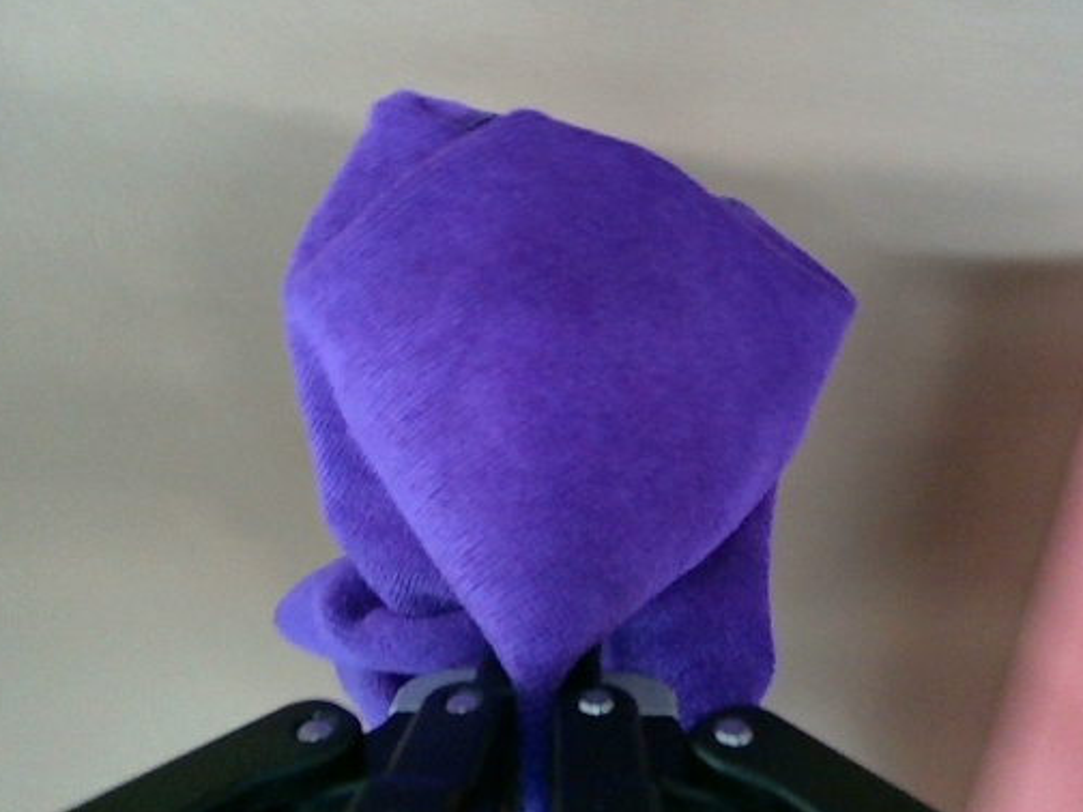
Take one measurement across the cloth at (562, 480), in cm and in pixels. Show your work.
Real span ≈ 8.7 cm
Opposite edges: (305, 423), (771, 527)
Span in the image = √((771 − 305)² + (527 − 423)²) = 477 px
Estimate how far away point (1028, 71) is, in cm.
24.1
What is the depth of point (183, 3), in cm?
22.4
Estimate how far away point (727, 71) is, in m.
0.237
